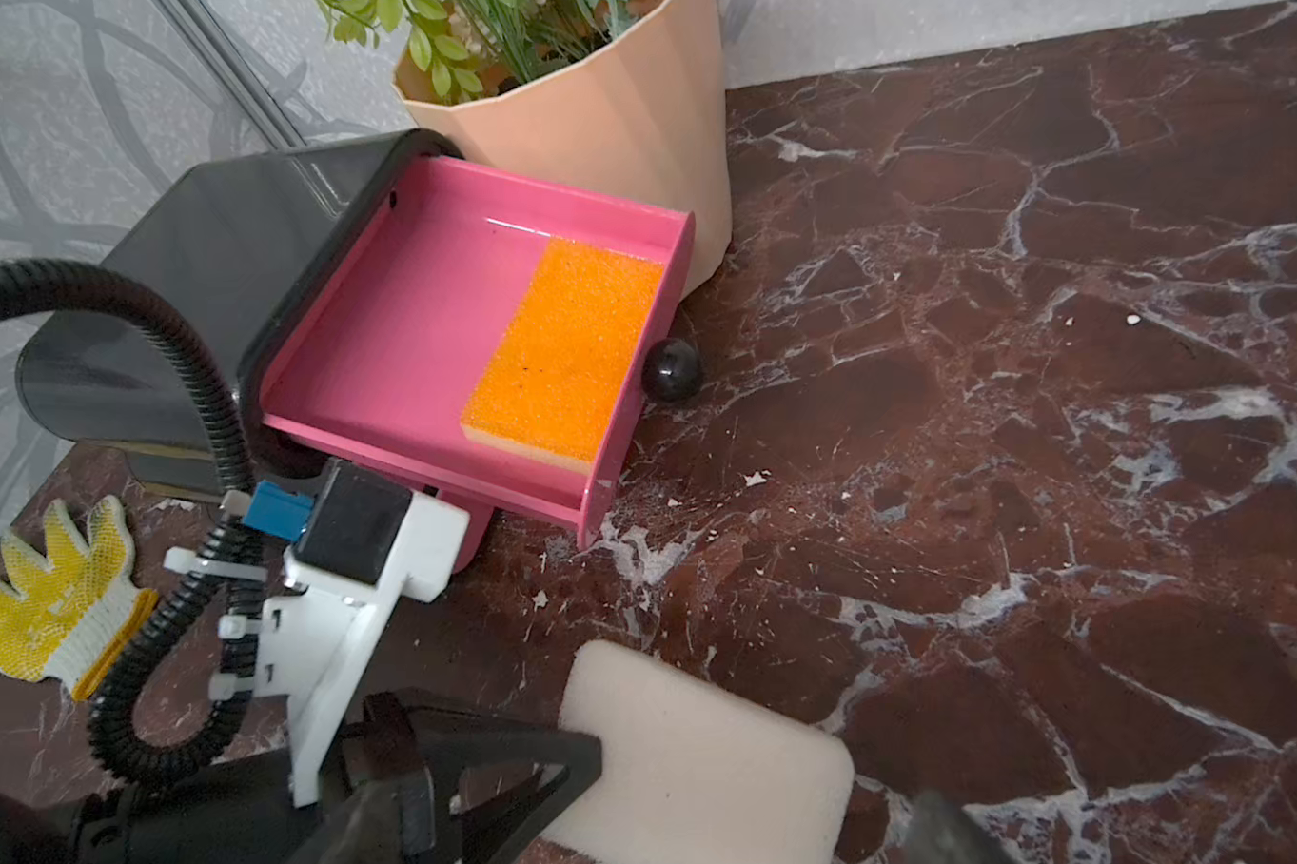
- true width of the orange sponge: 64 mm
